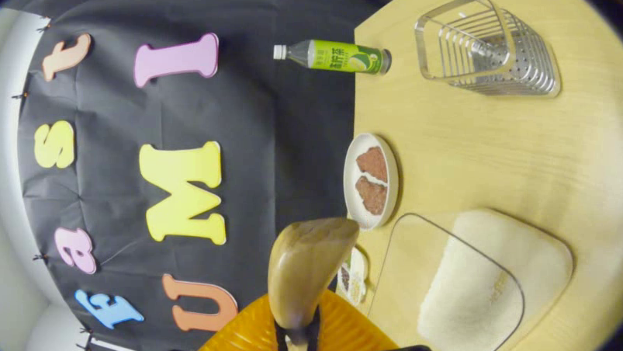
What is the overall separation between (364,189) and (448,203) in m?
0.24

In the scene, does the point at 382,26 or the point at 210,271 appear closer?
the point at 382,26

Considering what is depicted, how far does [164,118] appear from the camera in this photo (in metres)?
0.71

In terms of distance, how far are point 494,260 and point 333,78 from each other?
2.469 feet

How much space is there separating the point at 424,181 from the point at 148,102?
85.6cm

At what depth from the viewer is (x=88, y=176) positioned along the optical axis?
703 mm

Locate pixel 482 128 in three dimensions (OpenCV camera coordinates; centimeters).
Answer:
(21.0, -6.8, 24.9)

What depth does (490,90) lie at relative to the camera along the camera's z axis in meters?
0.21

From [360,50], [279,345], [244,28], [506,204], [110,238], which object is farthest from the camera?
[110,238]

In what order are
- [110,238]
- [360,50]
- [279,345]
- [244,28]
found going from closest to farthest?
1. [279,345]
2. [360,50]
3. [244,28]
4. [110,238]

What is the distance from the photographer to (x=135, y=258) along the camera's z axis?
77.5 centimetres

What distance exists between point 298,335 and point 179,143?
0.79 meters

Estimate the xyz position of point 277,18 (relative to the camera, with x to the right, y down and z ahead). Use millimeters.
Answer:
(-95, -572, 645)

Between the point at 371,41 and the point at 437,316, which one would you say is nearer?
the point at 437,316

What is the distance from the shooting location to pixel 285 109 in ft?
2.49

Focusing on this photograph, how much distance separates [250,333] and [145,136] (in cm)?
86.5

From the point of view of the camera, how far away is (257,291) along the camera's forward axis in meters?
0.82

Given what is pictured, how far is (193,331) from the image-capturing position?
0.82 metres

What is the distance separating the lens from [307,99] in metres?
0.77

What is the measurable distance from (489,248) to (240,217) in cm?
72.8

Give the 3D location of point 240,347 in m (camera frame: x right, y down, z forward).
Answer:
(-0.027, 0.077, 0.074)

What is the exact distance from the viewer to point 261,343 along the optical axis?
0.08 metres

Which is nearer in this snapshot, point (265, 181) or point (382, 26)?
point (382, 26)
